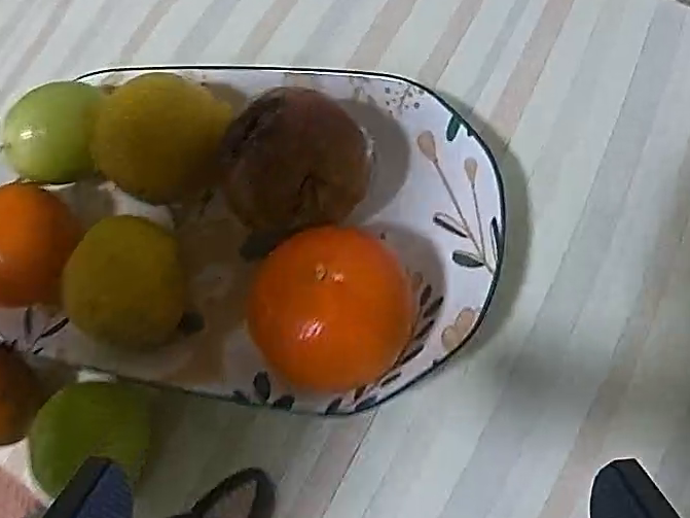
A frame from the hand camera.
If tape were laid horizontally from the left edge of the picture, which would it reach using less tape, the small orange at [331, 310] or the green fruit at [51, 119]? the green fruit
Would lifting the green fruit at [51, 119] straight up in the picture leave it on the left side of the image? yes
